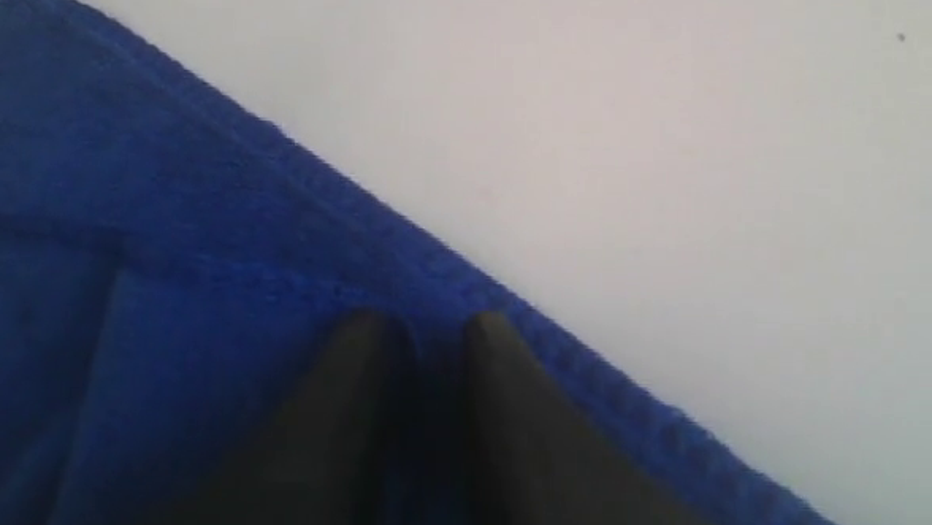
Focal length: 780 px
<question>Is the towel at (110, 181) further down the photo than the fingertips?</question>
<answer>no</answer>
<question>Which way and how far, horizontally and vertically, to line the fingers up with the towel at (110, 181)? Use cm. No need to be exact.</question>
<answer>6cm left, then 1cm up</answer>
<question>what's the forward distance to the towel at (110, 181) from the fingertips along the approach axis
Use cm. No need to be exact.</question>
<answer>~5cm</answer>
